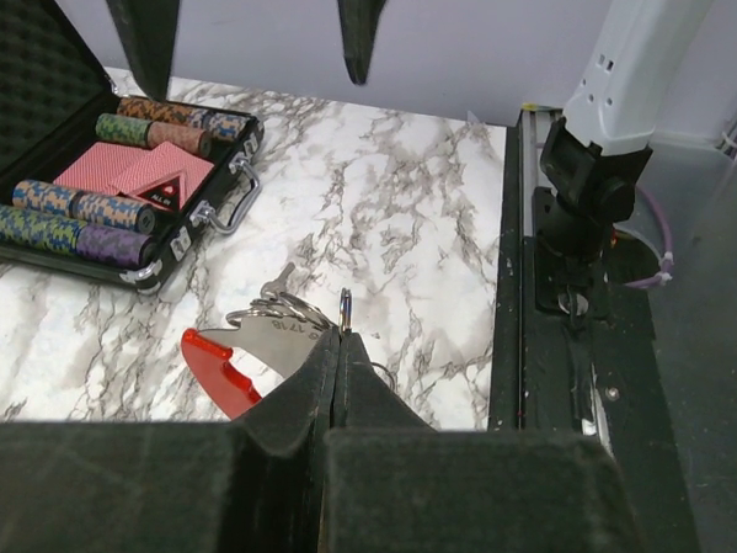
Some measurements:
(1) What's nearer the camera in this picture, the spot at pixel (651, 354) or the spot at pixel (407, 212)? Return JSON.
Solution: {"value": "spot at pixel (651, 354)"}
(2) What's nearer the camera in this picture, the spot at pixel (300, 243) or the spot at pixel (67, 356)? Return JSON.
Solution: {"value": "spot at pixel (67, 356)"}
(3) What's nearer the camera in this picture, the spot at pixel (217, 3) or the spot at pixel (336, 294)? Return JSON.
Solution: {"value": "spot at pixel (336, 294)"}
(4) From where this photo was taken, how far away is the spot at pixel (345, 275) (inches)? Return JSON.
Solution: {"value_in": 19.7}
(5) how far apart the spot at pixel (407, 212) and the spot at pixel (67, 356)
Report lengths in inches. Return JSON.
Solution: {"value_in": 14.9}
